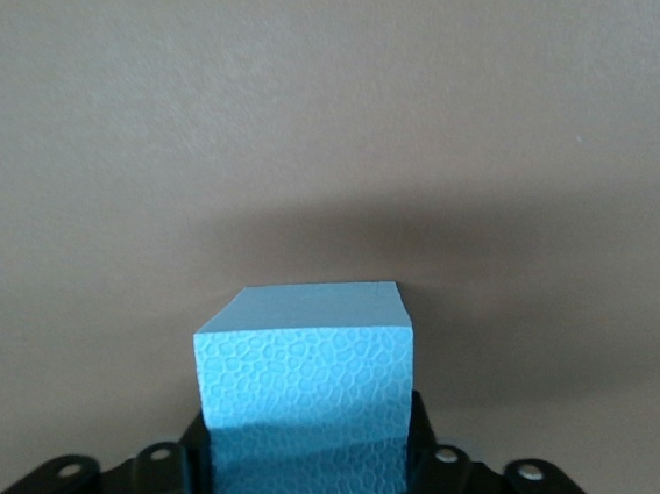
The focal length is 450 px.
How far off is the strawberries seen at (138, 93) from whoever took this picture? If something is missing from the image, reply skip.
skip
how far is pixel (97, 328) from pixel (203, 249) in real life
2.0 inches
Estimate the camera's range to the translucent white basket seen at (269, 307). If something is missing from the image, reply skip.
skip
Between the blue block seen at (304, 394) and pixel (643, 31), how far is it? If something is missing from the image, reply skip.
6.8 inches
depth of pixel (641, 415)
7.4 inches
